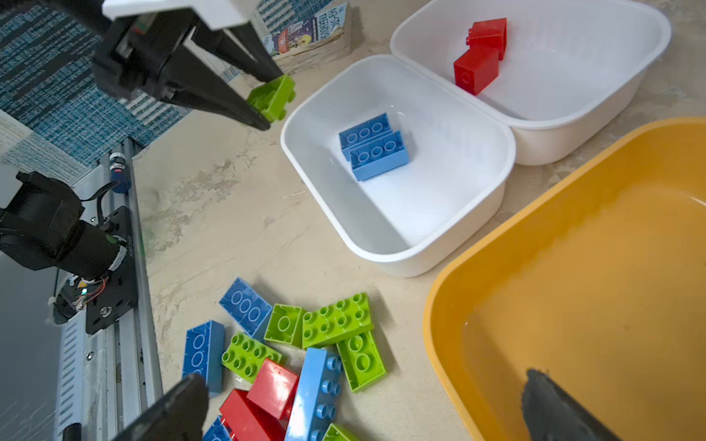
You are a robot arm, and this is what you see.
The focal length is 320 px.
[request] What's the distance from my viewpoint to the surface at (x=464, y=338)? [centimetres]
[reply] roughly 25.5 cm
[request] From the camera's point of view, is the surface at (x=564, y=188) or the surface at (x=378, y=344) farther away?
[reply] the surface at (x=378, y=344)
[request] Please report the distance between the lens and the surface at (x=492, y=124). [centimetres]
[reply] roughly 26.9 cm
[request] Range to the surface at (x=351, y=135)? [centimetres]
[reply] roughly 39.2 cm
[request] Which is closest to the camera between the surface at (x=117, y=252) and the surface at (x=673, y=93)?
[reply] the surface at (x=673, y=93)
